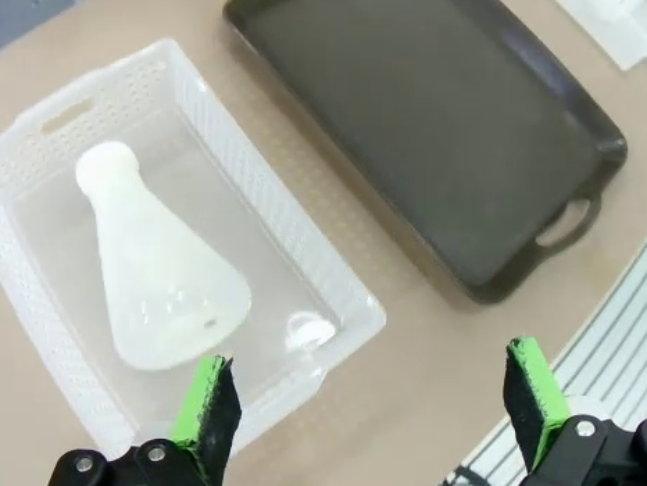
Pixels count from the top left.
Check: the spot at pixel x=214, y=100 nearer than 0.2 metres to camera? no
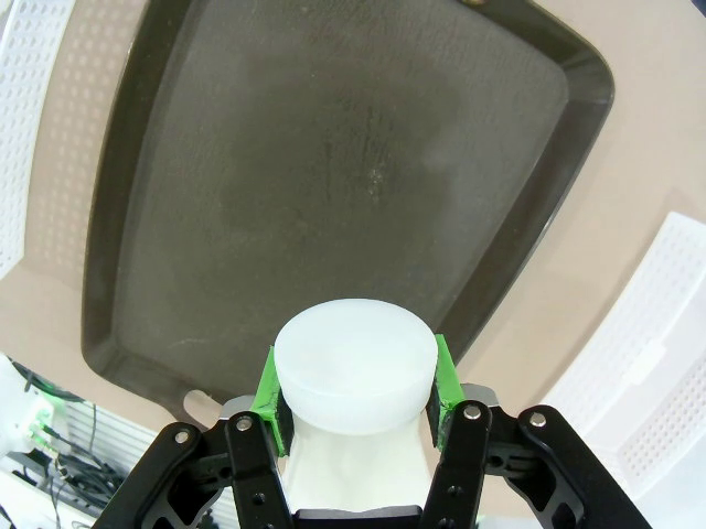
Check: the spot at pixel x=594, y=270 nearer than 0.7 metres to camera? yes
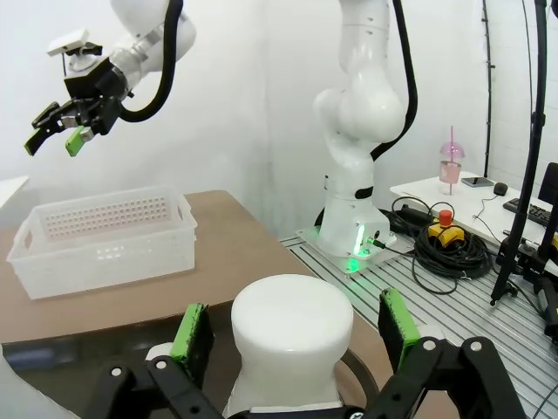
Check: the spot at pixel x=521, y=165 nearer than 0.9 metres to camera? no
